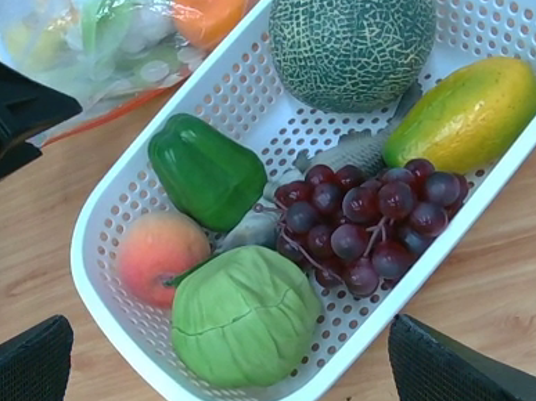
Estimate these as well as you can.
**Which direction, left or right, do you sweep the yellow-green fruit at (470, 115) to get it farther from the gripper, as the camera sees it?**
right

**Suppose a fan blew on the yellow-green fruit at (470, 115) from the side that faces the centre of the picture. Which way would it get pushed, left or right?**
right

